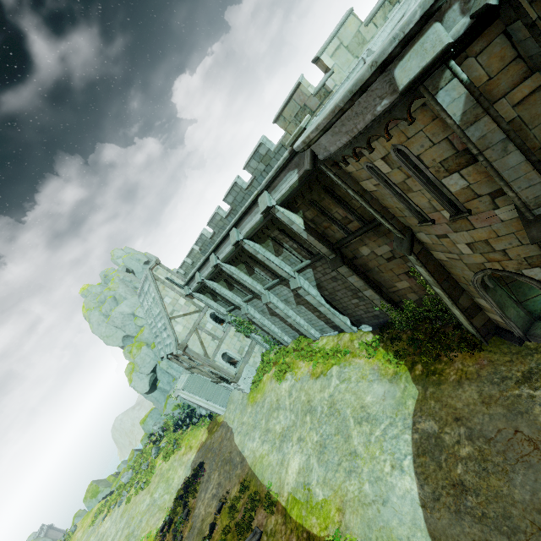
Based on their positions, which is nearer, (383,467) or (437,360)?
(383,467)

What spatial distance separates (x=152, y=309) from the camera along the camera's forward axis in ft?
86.1

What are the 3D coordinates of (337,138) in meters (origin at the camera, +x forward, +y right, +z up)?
(6.69, 1.66, 3.27)

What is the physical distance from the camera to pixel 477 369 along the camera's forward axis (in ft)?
33.8

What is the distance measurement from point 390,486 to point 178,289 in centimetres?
2025

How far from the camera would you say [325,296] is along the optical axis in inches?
652

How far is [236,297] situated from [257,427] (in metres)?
9.75

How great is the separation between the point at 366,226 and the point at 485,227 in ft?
16.2

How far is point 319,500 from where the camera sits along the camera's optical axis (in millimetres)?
11938

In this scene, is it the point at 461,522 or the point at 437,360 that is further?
the point at 437,360

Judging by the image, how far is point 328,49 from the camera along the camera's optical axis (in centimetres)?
1123

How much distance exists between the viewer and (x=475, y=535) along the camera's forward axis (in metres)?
7.70

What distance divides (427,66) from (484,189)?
326 cm

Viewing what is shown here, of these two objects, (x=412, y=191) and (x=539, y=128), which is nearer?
(x=539, y=128)

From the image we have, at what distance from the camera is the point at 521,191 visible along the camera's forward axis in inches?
218

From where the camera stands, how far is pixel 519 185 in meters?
5.47

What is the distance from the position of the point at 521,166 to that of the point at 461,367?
855 centimetres

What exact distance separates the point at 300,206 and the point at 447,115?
24.8 feet

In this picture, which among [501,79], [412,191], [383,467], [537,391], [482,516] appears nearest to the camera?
[501,79]

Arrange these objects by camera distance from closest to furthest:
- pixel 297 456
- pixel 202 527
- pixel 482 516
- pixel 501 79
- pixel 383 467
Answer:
pixel 501 79 < pixel 482 516 < pixel 383 467 < pixel 297 456 < pixel 202 527

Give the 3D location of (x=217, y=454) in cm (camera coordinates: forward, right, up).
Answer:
(2248, -439, -1528)

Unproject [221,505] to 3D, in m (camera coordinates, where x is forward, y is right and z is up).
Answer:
(17.77, -3.19, -15.46)

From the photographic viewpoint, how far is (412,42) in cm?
454
